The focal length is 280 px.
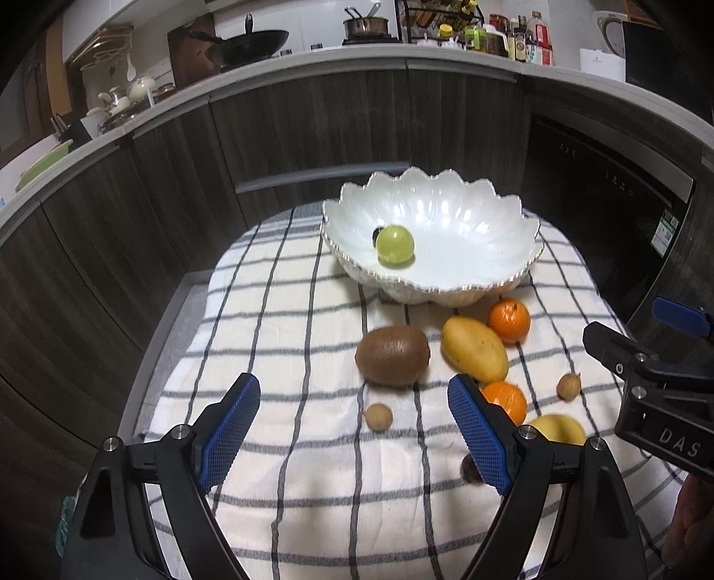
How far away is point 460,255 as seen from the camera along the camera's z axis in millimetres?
352

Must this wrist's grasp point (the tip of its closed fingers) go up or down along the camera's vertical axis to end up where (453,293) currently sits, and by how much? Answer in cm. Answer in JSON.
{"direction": "up", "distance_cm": 4.4}

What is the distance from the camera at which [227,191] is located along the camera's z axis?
825 millimetres

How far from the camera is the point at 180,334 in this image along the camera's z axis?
0.960 m

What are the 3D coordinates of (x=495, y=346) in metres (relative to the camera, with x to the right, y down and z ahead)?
(0.127, 0.039, 0.222)

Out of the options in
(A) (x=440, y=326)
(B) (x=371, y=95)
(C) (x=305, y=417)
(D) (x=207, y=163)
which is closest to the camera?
(C) (x=305, y=417)

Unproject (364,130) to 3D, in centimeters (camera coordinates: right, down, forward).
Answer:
(3.2, -51.8, 70.6)

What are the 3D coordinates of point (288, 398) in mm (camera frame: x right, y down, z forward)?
(-61, 88, 241)

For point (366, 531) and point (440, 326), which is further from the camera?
point (440, 326)

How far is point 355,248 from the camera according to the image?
0.364 meters

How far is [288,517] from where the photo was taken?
6.35 inches

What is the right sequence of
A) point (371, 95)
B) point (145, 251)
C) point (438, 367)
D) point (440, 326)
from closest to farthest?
point (438, 367)
point (440, 326)
point (371, 95)
point (145, 251)

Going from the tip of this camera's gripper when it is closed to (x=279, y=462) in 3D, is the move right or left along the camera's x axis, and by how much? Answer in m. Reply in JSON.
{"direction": "left", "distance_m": 0.062}

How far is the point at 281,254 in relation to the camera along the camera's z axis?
40.3 centimetres

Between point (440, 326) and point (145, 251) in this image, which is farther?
point (145, 251)

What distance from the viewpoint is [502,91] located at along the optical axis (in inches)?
22.10

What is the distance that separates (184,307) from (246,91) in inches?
36.15

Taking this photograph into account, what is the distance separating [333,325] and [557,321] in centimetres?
27.0

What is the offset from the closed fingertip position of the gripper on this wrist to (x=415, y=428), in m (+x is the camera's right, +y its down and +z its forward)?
(0.049, 0.065, 0.070)

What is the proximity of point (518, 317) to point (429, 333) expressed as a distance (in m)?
0.095

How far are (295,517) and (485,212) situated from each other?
44.7cm

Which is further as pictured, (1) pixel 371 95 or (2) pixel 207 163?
(2) pixel 207 163

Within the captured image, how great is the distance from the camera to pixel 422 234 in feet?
1.286

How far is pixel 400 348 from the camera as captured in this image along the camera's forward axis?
0.710 feet

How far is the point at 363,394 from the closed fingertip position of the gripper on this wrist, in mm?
110

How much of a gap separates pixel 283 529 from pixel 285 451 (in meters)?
0.071

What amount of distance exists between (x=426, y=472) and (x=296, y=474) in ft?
0.338
